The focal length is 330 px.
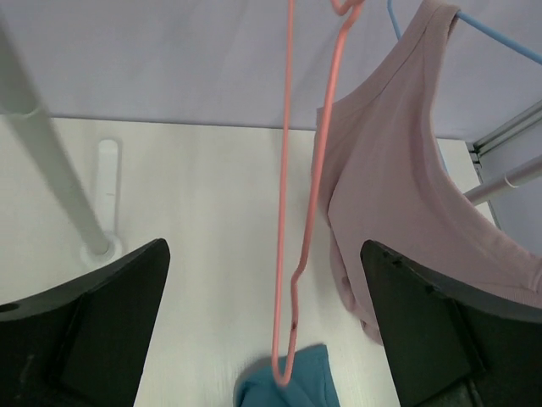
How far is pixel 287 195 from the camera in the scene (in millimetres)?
611

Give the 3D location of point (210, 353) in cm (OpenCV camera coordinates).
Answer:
(-9.0, 21.4, 47.9)

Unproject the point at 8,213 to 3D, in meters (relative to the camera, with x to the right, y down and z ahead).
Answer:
(-0.383, 0.010, 0.474)

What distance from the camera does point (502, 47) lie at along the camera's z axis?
1.715ft

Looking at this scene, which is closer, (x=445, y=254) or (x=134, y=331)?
(x=134, y=331)

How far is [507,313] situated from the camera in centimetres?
7.0

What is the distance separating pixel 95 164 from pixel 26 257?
0.551 ft

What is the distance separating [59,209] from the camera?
0.49m

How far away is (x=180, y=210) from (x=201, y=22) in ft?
0.92

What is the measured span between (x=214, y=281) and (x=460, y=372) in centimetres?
46.9

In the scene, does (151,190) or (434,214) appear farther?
(151,190)

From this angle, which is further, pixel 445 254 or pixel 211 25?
pixel 211 25

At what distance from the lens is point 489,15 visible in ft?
1.51

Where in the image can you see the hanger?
(284, 212)

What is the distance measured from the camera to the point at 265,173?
61.6cm

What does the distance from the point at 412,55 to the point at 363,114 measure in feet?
0.31

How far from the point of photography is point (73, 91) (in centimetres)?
49.8

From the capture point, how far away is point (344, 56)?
1.638 feet
